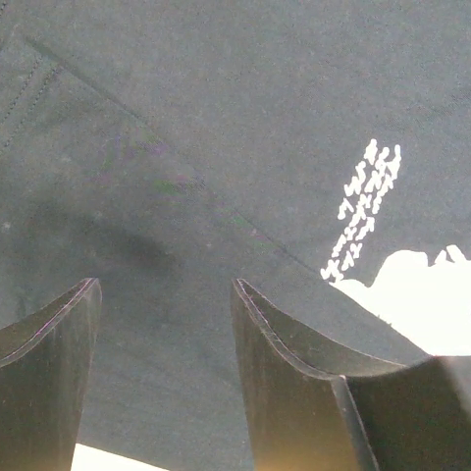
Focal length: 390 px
The forward offset of the black cloth at pixel (165, 149) from the gripper's fingertips along the approach axis is 8 centimeters.
